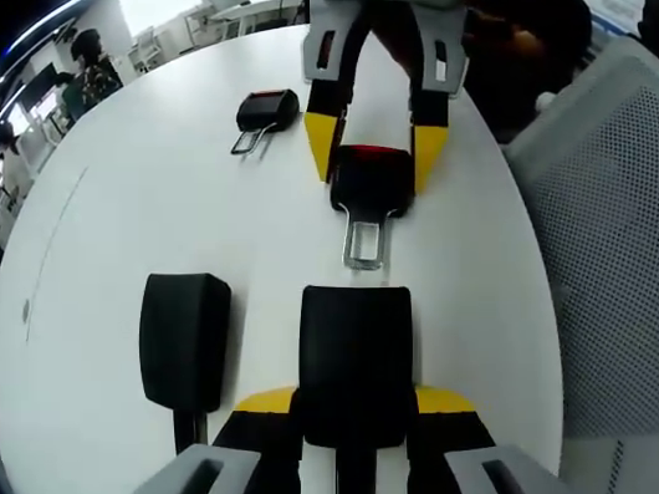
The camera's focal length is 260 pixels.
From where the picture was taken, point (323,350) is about 10.3 cm away.
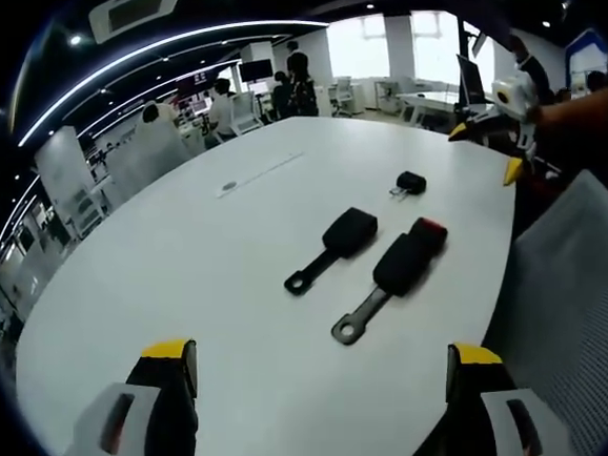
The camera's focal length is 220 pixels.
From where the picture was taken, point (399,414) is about 13.5 cm away.
